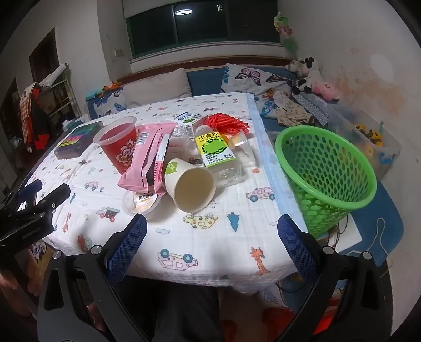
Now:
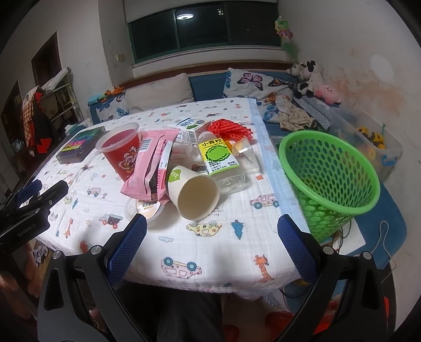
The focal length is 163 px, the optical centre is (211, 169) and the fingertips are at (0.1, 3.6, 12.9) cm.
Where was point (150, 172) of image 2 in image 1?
[147, 164]
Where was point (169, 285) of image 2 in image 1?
[166, 278]
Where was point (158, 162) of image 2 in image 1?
[155, 154]
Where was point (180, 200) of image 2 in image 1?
[177, 192]
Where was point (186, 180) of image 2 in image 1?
[182, 172]
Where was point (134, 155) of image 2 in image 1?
[131, 148]
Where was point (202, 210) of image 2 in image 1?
[199, 202]
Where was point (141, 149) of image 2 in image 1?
[139, 142]
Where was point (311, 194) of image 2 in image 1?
[308, 188]
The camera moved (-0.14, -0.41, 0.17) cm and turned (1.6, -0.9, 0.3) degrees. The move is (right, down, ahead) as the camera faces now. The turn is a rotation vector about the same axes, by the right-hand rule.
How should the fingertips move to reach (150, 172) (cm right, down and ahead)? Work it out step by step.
In image 1: (147, 164)
Lens distortion: small
Without the rotation = (147, 164) rotated by (-1.6, 0.9, -0.3) degrees = (150, 169)
Parallax in y = 169 - 172 = -3 px, too small to triangulate
Depth ≈ 22.8 cm
Right of the camera ≈ -9.0 cm
Down from the camera ≈ 0.3 cm
From the fingertips = (right, down, depth) - fingertips = (-9.0, 0.3, 22.8) - (0.1, 3.6, 12.9) = (-9.1, -3.3, 9.9) cm
Between the fingers? no
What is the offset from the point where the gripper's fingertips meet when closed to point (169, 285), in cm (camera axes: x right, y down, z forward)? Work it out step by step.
In image 1: (166, 278)
Lens distortion: too large to triangulate
Depth ≈ 18.3 cm
Right of the camera ≈ -6.0 cm
Down from the camera ≈ 16.6 cm
From the fingertips = (right, down, depth) - fingertips = (-6.0, 16.6, 18.3) - (0.1, 3.6, 12.9) = (-6.1, 13.0, 5.4) cm
Between the fingers? no
